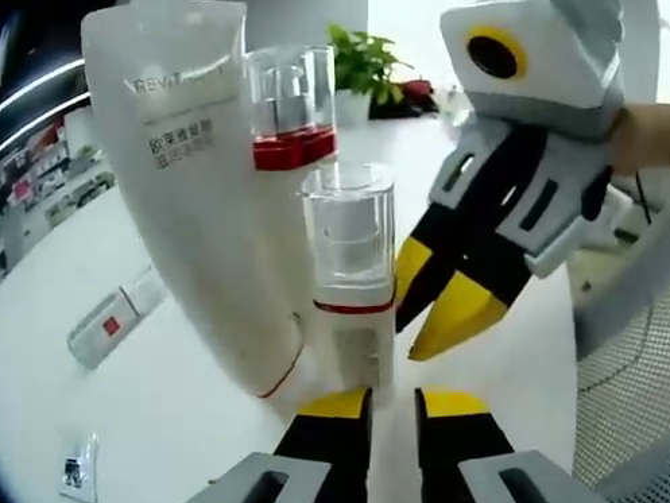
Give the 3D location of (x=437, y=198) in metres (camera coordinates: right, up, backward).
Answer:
(0.050, 0.027, -0.134)

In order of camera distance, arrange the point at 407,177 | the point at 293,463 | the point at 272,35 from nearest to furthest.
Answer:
the point at 293,463, the point at 407,177, the point at 272,35

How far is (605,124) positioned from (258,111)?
0.449ft

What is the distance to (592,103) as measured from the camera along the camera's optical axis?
6.2 cm

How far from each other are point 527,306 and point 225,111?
224 mm

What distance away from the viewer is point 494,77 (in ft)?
0.305

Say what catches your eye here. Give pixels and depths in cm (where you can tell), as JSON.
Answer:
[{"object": "round white counter", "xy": [221, 440], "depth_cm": 12.6}, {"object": "clear cap", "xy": [289, 109]}, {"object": "red label", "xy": [113, 322]}]

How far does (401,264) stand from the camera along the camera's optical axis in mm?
137

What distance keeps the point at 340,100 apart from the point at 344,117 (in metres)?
0.063

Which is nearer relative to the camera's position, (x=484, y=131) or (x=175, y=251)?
(x=175, y=251)

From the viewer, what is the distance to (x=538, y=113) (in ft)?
0.297

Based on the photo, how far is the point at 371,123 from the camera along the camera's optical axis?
2.970 ft

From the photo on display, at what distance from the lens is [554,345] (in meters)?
0.144

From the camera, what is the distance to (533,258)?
8.8 cm

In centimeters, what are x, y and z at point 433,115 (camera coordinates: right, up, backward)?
(38.8, 57.6, -104.7)

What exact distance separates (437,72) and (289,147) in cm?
225.3

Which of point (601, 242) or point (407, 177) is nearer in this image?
point (407, 177)

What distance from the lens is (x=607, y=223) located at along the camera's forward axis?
0.890 meters
